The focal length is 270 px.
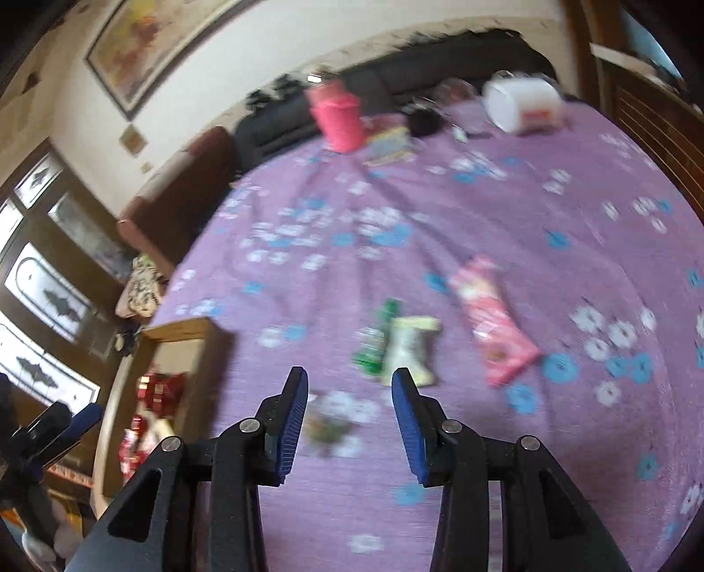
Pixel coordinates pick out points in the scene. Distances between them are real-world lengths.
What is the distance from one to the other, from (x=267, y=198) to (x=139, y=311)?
6.331 ft

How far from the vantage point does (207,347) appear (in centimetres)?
26.6

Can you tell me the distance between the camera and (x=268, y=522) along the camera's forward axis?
162 mm

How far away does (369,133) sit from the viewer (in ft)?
1.47

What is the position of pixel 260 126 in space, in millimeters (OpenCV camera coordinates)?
(-504, -1015, 1252)

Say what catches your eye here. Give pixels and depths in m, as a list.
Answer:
- pale packet (412,348): 0.200 m
- colourful flat pack (390,143): 0.401 m
- pink packet (493,321): 0.167 m
- white tub (524,108): 0.245 m
- green packet (379,339): 0.212 m
- pink cup (337,119): 0.404 m

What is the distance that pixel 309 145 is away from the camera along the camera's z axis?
567mm

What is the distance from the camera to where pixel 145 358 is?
1.148 ft

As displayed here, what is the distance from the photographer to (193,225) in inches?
51.70

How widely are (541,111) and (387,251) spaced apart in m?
0.34

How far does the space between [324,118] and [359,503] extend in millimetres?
550

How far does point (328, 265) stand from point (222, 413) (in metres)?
0.20

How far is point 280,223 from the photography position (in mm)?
405

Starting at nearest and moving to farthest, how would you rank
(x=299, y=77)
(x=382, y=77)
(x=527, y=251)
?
(x=527, y=251) < (x=382, y=77) < (x=299, y=77)

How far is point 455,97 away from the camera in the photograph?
1.091 feet

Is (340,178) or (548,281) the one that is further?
(340,178)

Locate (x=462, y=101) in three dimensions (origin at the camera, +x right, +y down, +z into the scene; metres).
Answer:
(0.194, -0.342, 0.333)

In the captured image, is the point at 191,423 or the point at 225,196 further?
the point at 225,196
